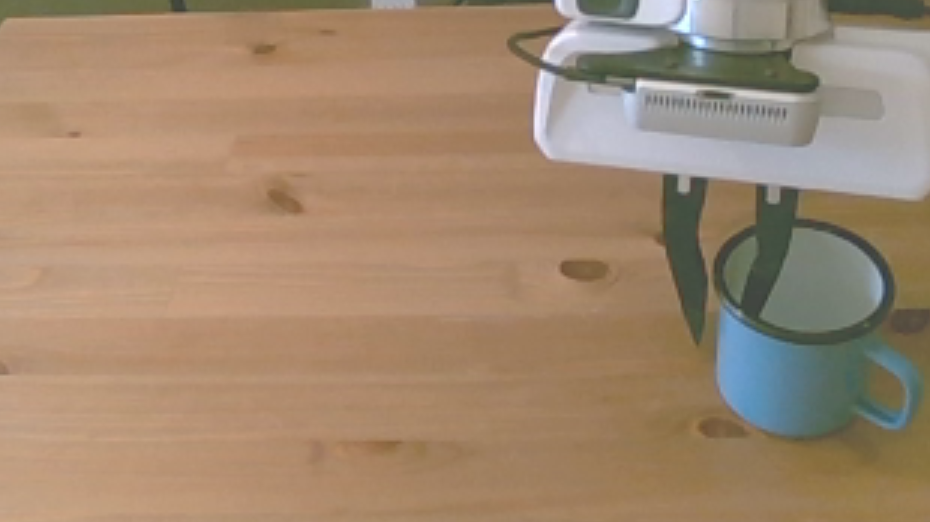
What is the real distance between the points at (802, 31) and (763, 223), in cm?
10.7
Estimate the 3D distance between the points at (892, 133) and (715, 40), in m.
0.10
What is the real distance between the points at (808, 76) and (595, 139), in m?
0.11
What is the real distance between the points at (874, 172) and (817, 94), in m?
0.04
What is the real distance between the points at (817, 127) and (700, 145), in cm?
5.7
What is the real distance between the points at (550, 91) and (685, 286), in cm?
12.5
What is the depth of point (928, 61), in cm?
53.5
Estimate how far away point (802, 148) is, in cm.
56.1
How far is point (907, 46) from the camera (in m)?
0.54
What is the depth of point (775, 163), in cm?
56.7
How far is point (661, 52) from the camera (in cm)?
56.2
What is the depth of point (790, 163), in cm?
56.5
